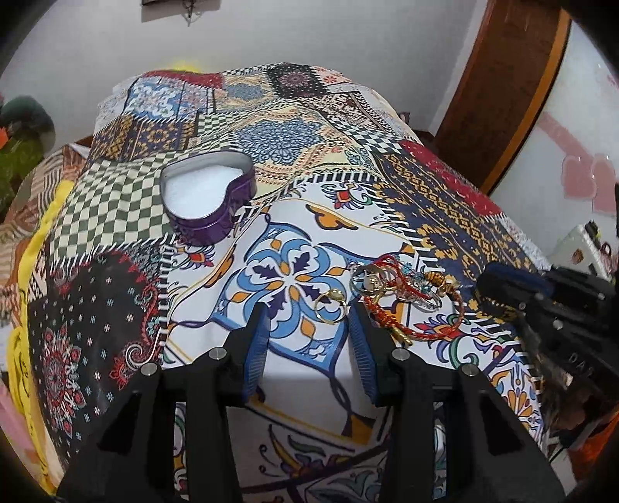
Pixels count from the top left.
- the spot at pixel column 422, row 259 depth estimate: 6 inches
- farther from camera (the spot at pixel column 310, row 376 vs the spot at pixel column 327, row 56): the spot at pixel column 327, row 56
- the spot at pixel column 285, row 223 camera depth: 7 inches
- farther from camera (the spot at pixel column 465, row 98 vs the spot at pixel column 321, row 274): the spot at pixel column 465, row 98
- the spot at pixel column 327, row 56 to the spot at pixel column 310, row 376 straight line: 63 inches
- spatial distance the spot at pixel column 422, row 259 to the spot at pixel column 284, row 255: 4 inches
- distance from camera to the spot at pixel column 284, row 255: 6 inches
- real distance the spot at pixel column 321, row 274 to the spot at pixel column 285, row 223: 2 inches
